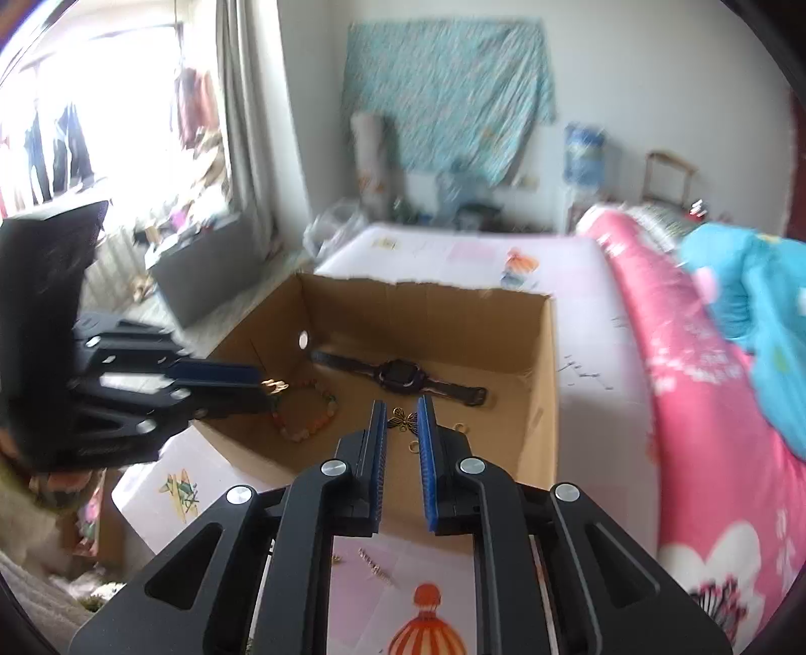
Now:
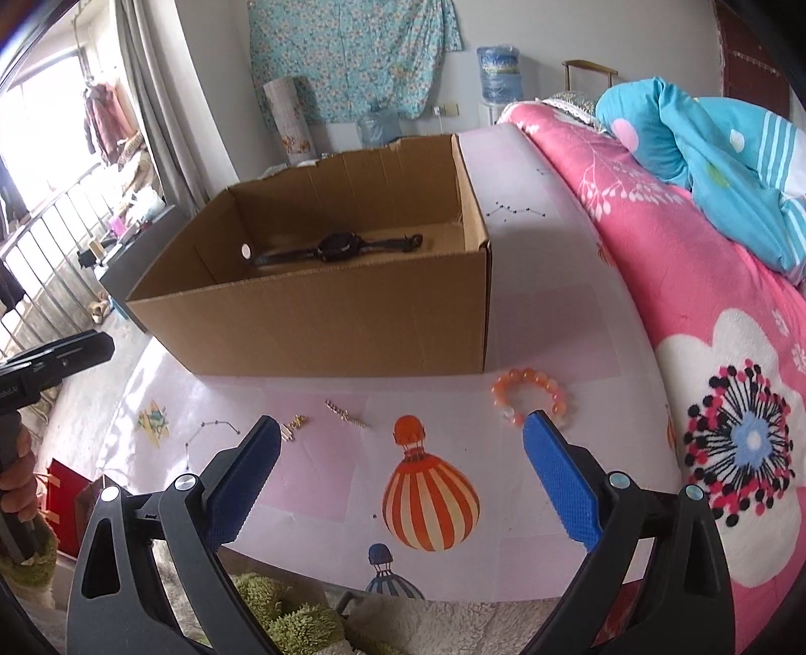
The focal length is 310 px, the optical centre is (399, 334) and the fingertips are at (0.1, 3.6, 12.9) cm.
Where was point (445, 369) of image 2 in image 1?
[473, 555]
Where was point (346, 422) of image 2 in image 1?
[375, 575]
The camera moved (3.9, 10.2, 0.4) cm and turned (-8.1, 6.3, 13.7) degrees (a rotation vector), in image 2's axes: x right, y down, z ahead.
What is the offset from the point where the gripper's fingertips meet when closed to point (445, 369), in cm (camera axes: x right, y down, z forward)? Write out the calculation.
Same point in image 1: (473, 555)
Lens distortion: too large to triangulate
Depth ≈ 21.5 cm
Right of the camera = (x - centre x) × depth / focal length = (445 - 399) × 21.5 / 310 = 3.2 cm
Down from the camera = (y - centre y) × depth / focal length = (369 - 334) × 21.5 / 310 = 2.4 cm
From the fingertips = (right, down, depth) - fingertips = (3.2, 2.4, 21.5) - (0.1, 3.6, 12.9) = (3.1, -1.2, 8.6) cm
Between the fingers? no
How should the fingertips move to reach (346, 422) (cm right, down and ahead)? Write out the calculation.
Same point in image 1: (375, 575)
Lens distortion: too large to triangulate
Depth ≈ 21.4 cm
Right of the camera ≈ -3.8 cm
Down from the camera ≈ 6.3 cm
From the fingertips = (right, down, depth) - fingertips = (-3.8, 6.3, 21.4) - (0.1, 3.6, 12.9) = (-3.9, 2.7, 8.5) cm
Between the fingers? no
